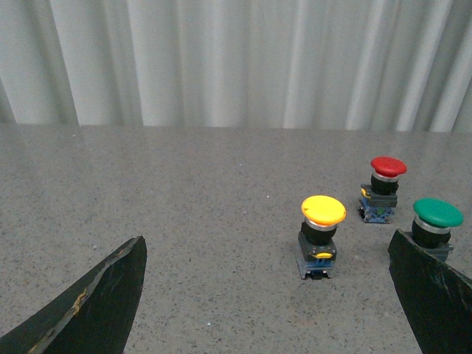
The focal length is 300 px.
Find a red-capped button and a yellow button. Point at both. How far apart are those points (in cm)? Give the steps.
Red-capped button: at (387, 166), depth ≈ 32.6 cm
Yellow button: at (323, 210), depth ≈ 25.9 cm
Difference in the image plane ≈ 10.1 cm
Depth difference = 32.6 − 25.9 = 6.7 cm
Total distance = √(difference in the image plane² + depth difference²) = √(10.1² + 6.7²) = 12.1 cm
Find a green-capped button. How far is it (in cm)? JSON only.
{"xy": [438, 213], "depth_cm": 24.8}
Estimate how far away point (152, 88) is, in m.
0.622
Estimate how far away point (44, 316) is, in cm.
6.4
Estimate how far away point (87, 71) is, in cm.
61.1
